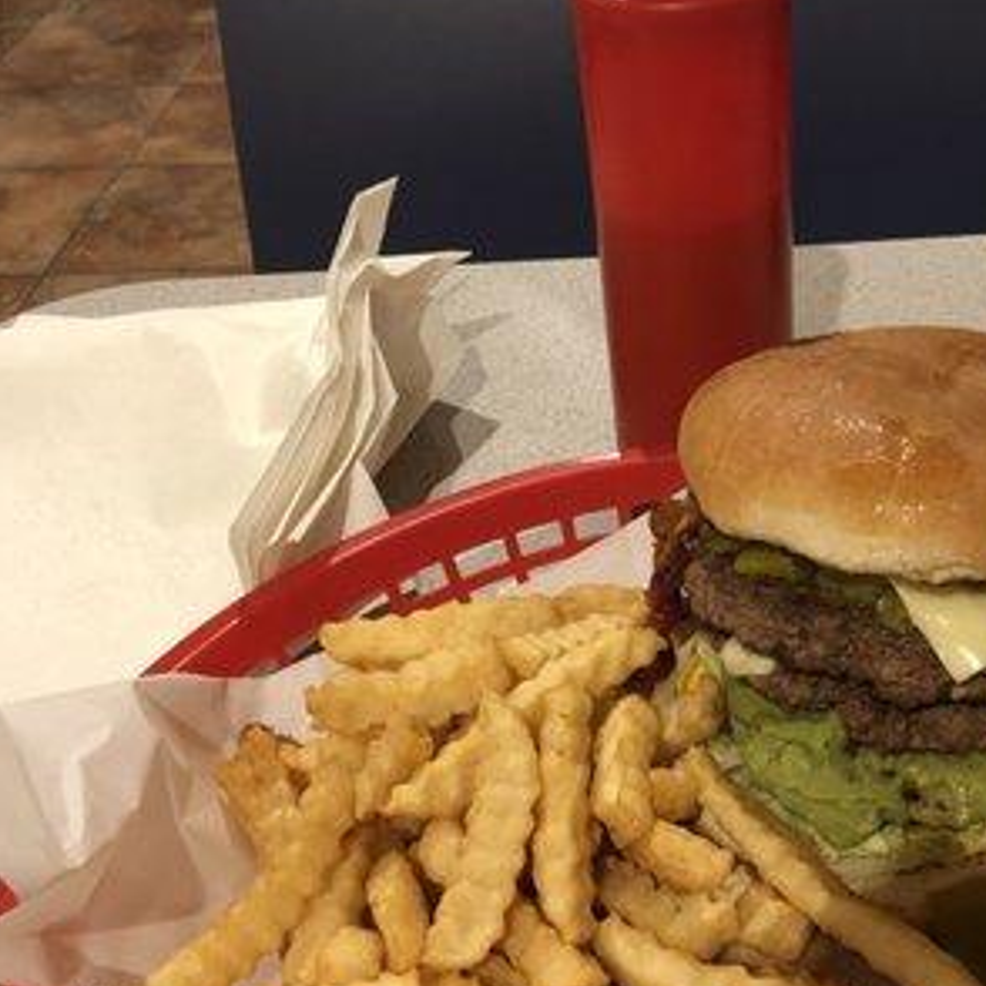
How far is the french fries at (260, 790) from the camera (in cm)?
30.6
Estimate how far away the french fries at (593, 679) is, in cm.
32.5
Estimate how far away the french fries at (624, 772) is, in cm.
30.4
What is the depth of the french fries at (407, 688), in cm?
30.6
